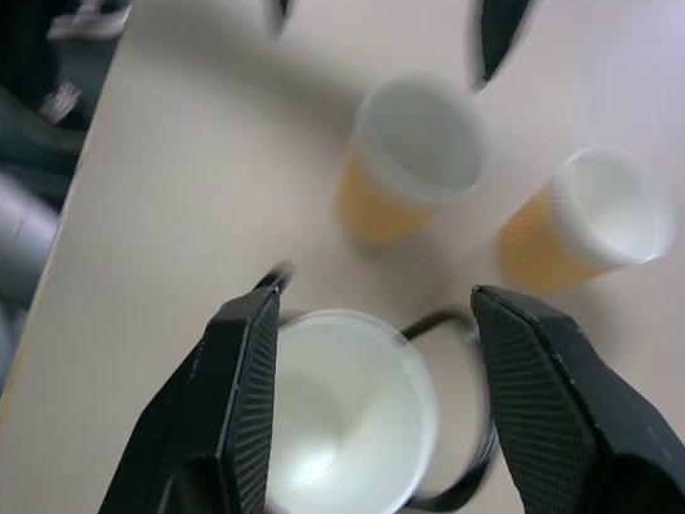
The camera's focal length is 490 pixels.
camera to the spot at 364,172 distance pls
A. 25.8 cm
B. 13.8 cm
A. 25.8 cm

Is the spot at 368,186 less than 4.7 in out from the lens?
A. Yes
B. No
B. No

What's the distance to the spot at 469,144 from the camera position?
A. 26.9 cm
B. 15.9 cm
A. 26.9 cm

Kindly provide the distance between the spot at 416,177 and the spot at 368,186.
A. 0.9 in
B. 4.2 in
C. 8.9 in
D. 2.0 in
D. 2.0 in

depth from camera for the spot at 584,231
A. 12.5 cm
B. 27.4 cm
B. 27.4 cm

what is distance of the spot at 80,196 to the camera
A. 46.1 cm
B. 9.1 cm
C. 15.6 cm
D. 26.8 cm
D. 26.8 cm

